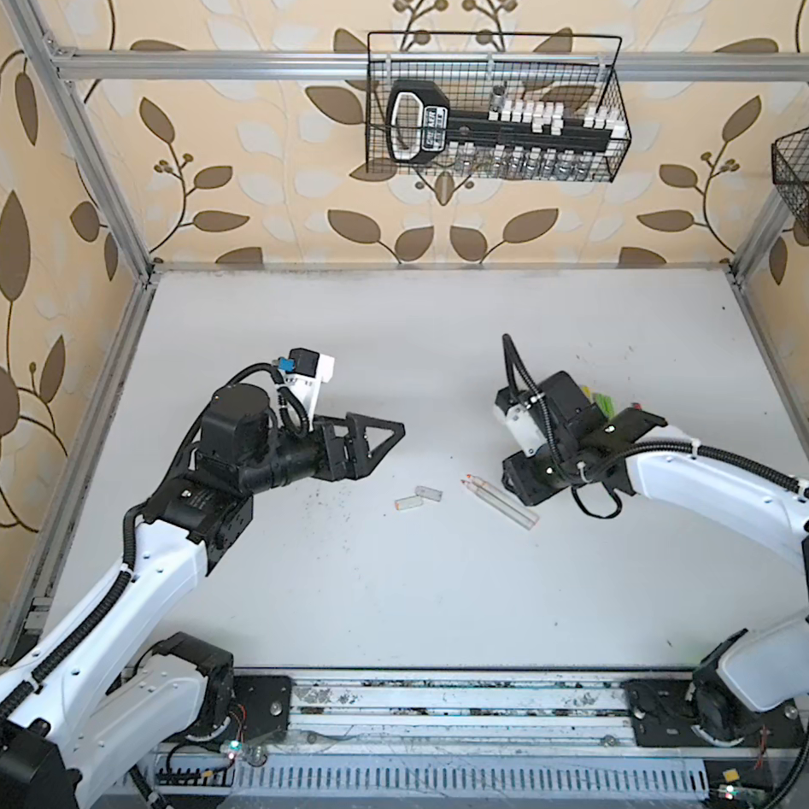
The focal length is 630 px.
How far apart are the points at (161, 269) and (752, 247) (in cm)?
116.5
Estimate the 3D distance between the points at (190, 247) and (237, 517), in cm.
80.3
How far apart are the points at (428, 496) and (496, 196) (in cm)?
55.8
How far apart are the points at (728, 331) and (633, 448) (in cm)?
66.4
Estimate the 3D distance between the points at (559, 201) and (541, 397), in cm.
57.2
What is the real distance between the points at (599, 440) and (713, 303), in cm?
68.2
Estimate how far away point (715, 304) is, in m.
1.177
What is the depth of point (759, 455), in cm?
96.9
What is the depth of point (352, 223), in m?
1.209
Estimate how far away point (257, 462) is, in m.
0.649
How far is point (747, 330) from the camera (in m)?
1.138
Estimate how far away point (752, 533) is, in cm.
52.0
